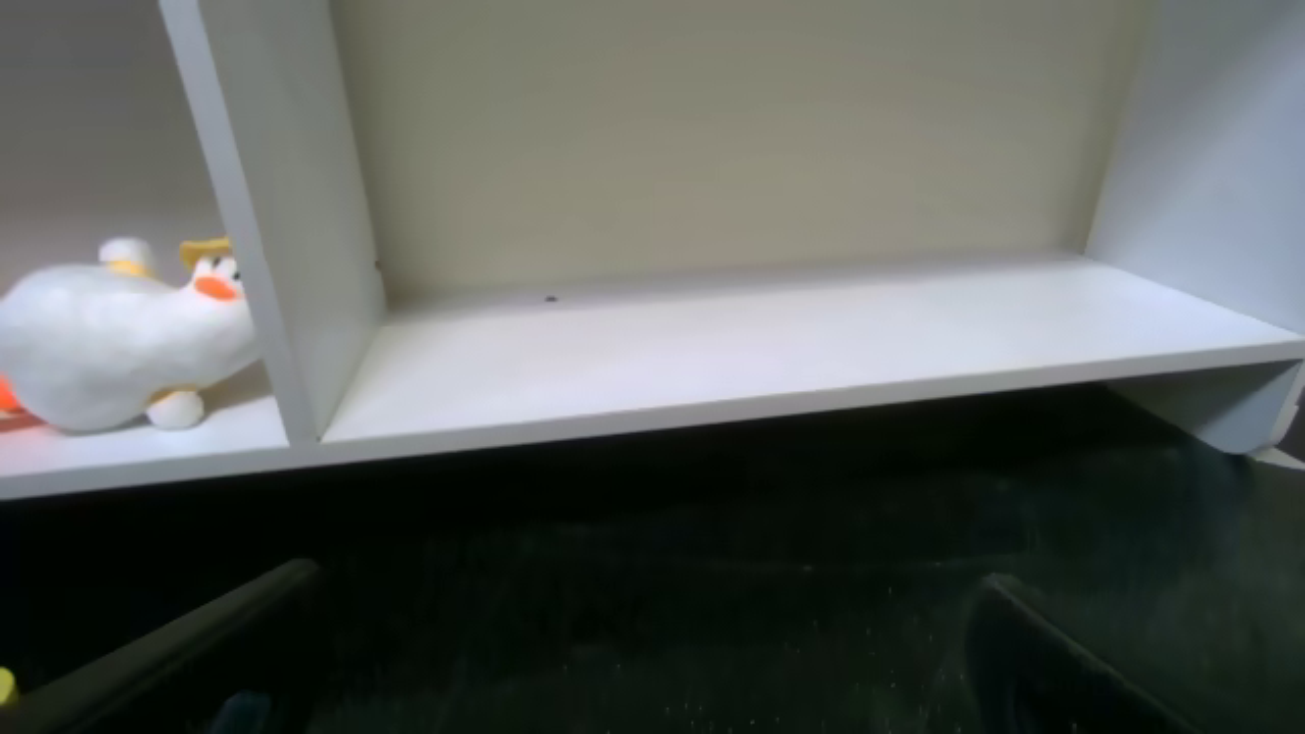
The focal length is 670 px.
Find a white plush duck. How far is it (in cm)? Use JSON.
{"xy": [113, 349], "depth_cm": 28.4}
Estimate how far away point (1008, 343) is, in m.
0.374
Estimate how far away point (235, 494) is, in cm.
42.2
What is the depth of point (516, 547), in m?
0.367
